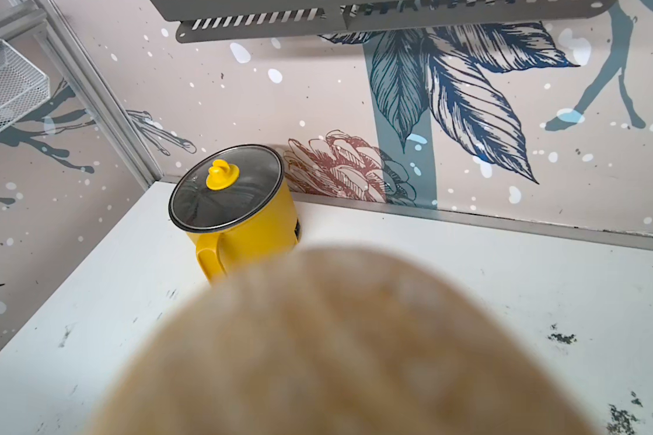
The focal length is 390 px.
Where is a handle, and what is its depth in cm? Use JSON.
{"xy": [209, 240], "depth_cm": 50.6}
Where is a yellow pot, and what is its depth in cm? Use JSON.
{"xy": [232, 206], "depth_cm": 53.2}
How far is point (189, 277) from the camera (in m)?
0.64
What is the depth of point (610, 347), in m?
0.43
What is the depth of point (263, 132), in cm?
69.0
